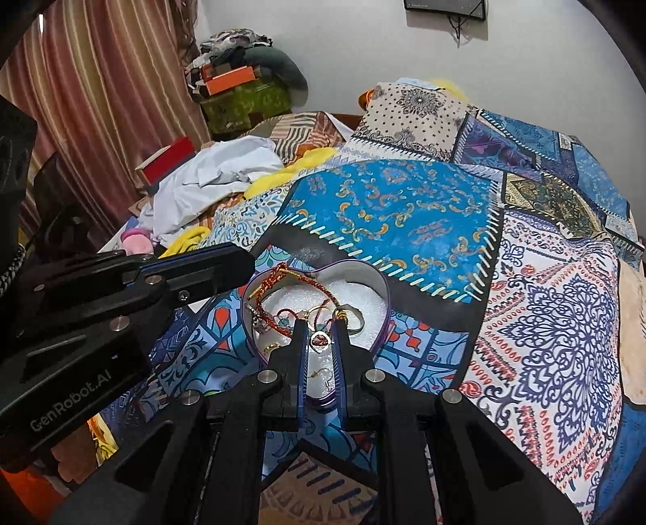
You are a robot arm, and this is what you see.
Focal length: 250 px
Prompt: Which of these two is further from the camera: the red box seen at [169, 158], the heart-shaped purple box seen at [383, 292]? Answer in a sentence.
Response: Between the red box seen at [169, 158] and the heart-shaped purple box seen at [383, 292], the greater distance from the camera belongs to the red box.

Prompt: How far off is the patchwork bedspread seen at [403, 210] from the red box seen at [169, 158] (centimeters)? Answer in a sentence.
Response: The segment joining the red box seen at [169, 158] and the patchwork bedspread seen at [403, 210] has a length of 106.9 centimeters.

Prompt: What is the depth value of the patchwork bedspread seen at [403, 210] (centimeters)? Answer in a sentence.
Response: Measured from the camera, the patchwork bedspread seen at [403, 210] is 23.8 centimeters away.

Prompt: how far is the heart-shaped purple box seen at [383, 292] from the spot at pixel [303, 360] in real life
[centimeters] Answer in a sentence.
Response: The segment joining the spot at pixel [303, 360] and the heart-shaped purple box seen at [383, 292] has a length of 8.6 centimeters.

